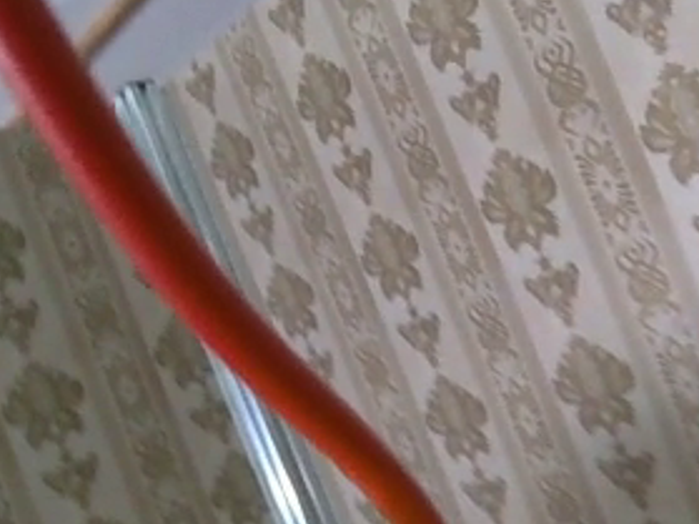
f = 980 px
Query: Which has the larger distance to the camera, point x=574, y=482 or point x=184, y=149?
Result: Point x=184, y=149.
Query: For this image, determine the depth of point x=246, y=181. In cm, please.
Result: 87.3 centimeters.
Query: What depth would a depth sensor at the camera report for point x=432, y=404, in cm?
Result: 77.4 centimeters.
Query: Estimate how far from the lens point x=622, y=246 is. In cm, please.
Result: 60.4 centimeters.
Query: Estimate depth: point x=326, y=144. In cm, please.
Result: 78.2 centimeters.
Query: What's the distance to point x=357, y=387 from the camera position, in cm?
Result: 83.8 centimeters.
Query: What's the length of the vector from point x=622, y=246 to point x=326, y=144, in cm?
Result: 27.2 centimeters.
